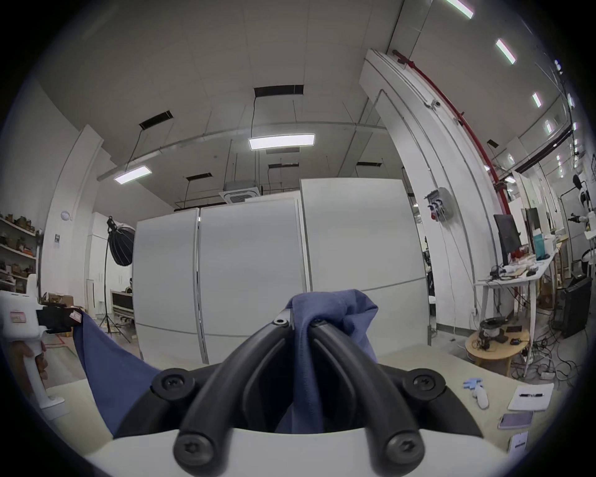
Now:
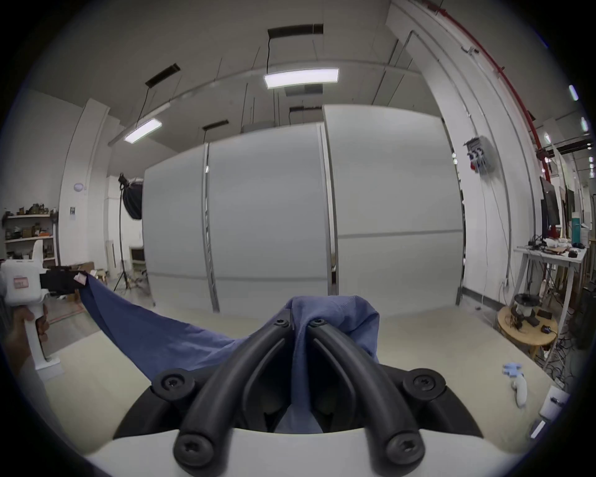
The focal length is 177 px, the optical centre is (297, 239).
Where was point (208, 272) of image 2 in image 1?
[198, 327]
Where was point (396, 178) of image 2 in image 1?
[362, 241]
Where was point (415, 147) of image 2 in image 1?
[379, 211]
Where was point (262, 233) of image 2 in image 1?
[249, 294]
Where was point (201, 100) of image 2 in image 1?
[188, 150]
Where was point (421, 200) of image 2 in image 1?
[384, 258]
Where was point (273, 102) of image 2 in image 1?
[254, 159]
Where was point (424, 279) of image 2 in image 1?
[394, 323]
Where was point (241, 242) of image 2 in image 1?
[230, 301]
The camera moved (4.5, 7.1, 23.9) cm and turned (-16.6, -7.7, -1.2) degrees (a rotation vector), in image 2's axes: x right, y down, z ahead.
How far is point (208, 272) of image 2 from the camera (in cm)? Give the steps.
Match in image 1: (198, 327)
Lens distortion: too large to triangulate
Estimated depth ~ 137.8 cm
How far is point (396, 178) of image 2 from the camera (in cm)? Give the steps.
Match in image 1: (362, 241)
Lens distortion: too large to triangulate
Estimated depth ~ 115.0 cm
